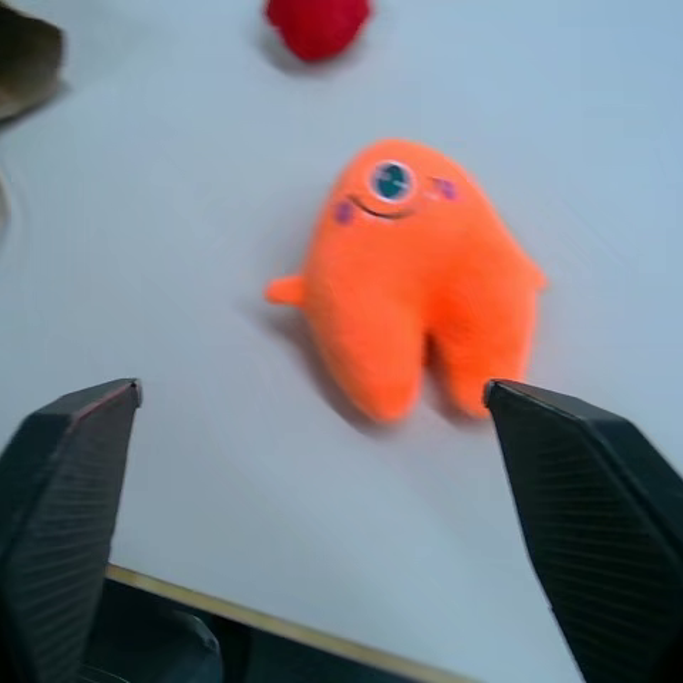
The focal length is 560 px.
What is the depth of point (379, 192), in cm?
19.8
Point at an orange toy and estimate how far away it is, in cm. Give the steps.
Pixel: (413, 259)
Opposite edges: (325, 364), (500, 220)
Apparent span = sqrt((500 - 325)^2 + (364 - 220)^2) = 227 px
Physical span ≈ 8.3 cm
Depth = focal length * physical span / apparent span = 560 * 8.3 / 227 = 20.5 cm
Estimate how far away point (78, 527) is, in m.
0.072
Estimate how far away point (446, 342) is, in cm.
20.7
